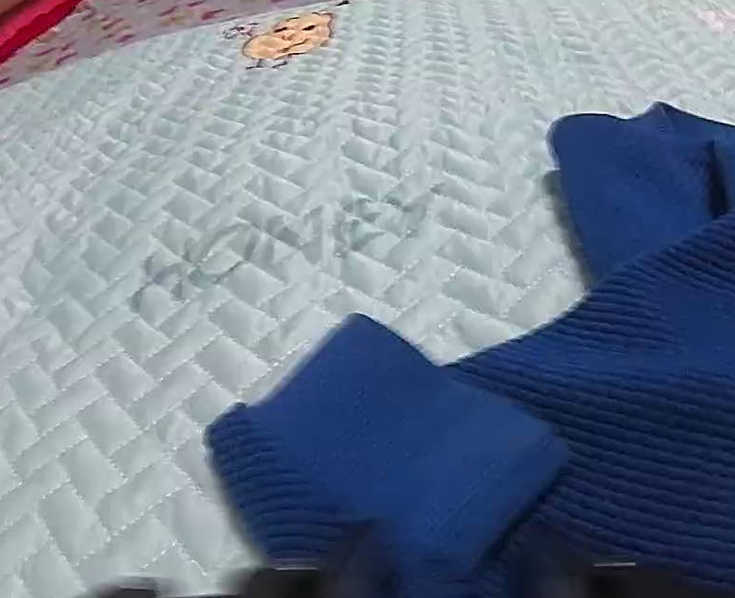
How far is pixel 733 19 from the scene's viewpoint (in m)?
0.43

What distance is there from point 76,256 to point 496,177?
0.647 feet

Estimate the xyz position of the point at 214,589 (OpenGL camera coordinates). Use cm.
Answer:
(-4.0, -7.2, -16.4)

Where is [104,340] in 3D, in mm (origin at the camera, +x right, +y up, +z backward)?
(-102, -14, -258)

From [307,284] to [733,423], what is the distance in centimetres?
15.9

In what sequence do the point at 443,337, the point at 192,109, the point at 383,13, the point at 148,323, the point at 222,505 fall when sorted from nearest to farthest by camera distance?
the point at 222,505
the point at 443,337
the point at 148,323
the point at 192,109
the point at 383,13

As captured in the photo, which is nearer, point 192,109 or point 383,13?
point 192,109

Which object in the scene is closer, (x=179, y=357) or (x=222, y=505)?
(x=222, y=505)

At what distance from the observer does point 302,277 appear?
0.26 m

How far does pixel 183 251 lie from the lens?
0.970ft

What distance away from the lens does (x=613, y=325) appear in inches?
7.33

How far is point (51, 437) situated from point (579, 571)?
189 millimetres

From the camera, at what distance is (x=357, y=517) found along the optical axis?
140 mm

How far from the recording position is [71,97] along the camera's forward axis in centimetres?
53.0

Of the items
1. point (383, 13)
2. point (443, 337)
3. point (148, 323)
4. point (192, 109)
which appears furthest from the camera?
point (383, 13)

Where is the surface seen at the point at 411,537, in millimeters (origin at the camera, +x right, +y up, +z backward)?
(8, -46, -131)

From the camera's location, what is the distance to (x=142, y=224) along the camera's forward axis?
0.32m

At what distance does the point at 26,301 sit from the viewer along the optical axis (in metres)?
0.29

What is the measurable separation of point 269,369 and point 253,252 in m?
0.07

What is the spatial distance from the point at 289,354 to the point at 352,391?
5.5 cm

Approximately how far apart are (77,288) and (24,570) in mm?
143

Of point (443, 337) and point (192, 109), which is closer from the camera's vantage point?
point (443, 337)

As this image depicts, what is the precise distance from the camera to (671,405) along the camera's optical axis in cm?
15.3
